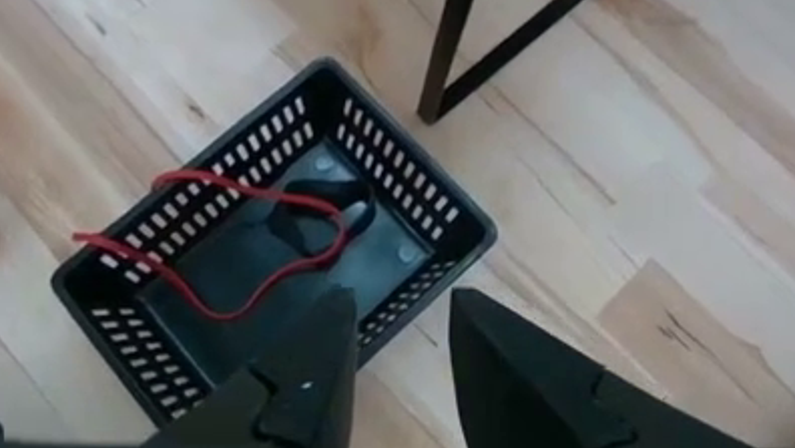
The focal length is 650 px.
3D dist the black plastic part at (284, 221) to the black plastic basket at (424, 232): 6.9 cm
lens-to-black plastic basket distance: 31.7 cm
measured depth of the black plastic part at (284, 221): 32.4 cm
